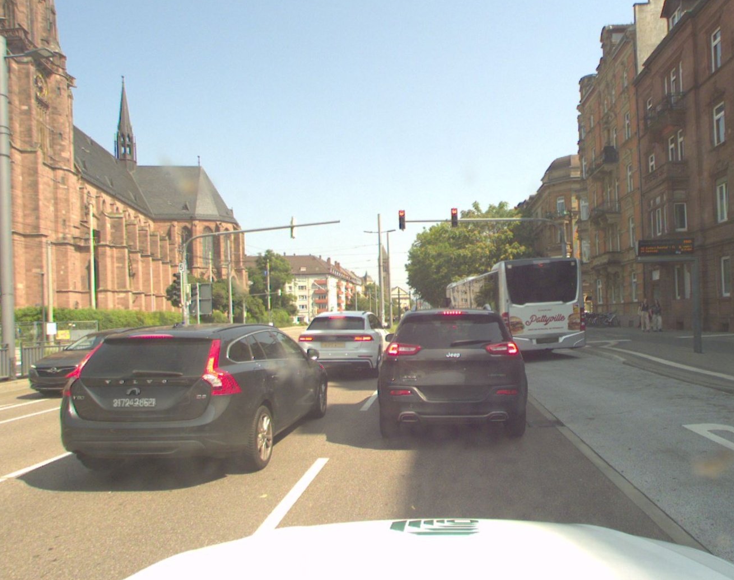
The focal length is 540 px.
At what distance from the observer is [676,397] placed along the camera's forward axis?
320 inches

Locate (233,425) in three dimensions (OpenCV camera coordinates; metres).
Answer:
(-1.17, 1.22, 5.05)

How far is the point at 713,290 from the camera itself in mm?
24639

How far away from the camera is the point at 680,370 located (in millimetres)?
11022

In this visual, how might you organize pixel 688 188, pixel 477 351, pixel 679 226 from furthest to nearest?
pixel 679 226 → pixel 688 188 → pixel 477 351

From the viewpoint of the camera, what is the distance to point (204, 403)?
16.6 feet

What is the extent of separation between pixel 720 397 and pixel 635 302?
2912 centimetres

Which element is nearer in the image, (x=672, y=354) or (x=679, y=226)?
(x=672, y=354)

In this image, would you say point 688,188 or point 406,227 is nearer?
point 406,227

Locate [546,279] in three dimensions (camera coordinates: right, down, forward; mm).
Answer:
(5259, -281, 15183)

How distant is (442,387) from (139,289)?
79131mm

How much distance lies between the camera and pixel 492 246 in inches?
2446

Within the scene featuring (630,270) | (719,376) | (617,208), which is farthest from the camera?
(617,208)

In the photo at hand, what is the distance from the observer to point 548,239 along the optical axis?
63.0 meters

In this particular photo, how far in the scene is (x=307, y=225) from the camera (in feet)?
79.2

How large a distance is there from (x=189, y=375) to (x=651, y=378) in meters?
9.16

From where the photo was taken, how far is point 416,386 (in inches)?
242

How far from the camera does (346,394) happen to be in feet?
34.6

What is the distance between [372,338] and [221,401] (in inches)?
318

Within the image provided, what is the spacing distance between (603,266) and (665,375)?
30225 millimetres

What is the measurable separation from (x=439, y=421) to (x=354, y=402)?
3.56 m

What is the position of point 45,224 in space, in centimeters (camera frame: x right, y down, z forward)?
(-3682, -741, 6857)

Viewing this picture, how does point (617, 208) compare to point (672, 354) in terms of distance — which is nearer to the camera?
point (672, 354)
